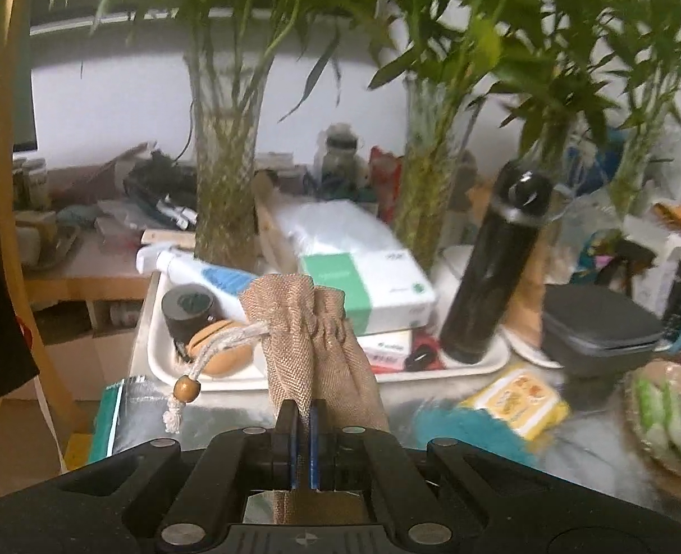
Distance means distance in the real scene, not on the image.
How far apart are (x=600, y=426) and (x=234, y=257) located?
1.679 ft

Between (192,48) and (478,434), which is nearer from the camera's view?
(478,434)

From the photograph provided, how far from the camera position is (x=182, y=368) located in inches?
15.55

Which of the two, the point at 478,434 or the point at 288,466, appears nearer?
the point at 288,466

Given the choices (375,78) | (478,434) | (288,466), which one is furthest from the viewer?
(375,78)

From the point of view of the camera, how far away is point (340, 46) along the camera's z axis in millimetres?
890

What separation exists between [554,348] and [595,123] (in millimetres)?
384

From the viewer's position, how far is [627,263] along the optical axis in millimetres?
606

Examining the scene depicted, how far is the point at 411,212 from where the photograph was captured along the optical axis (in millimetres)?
539

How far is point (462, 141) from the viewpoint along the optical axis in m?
0.487

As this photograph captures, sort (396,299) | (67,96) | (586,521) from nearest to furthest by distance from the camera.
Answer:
1. (586,521)
2. (396,299)
3. (67,96)

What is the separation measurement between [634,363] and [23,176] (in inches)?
47.10

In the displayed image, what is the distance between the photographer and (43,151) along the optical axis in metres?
0.821

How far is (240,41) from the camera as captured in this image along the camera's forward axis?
375 millimetres

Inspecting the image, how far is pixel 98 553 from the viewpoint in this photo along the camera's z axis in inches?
1.74

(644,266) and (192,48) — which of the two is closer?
(192,48)

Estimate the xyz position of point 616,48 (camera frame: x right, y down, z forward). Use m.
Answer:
(0.466, -0.390, 0.503)

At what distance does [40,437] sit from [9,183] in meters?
0.603

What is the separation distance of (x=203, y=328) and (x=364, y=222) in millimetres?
261

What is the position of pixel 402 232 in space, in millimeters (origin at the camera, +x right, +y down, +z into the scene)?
(84, -59, 554)

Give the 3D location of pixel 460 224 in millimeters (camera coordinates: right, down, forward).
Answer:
(255, -114, 862)

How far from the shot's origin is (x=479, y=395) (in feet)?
1.292

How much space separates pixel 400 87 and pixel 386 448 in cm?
103.3
